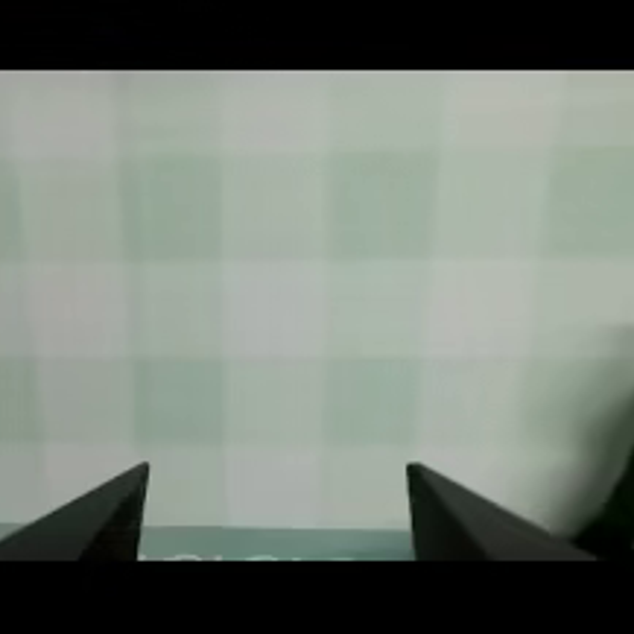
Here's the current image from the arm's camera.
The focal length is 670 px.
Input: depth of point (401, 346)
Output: 11.4 in
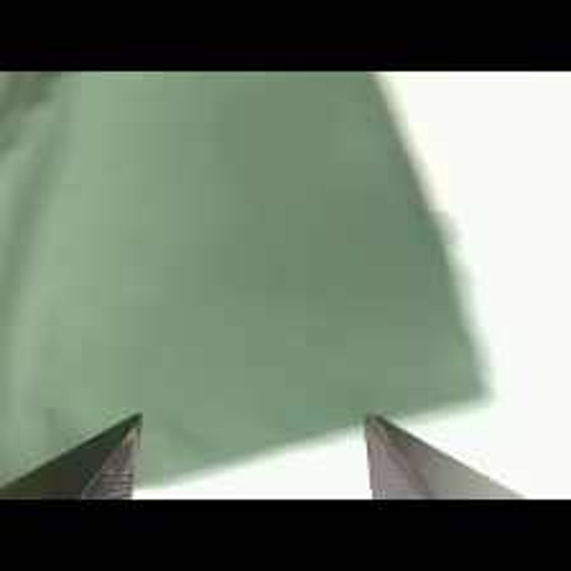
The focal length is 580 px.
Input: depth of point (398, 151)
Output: 9.3 in
